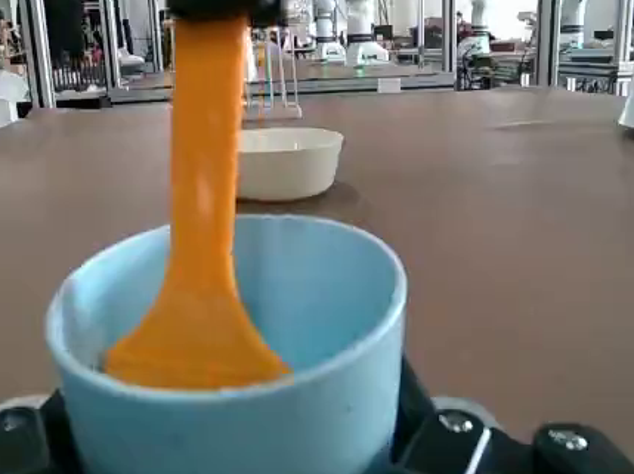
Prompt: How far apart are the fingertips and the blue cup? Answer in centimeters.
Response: 6.7 centimeters

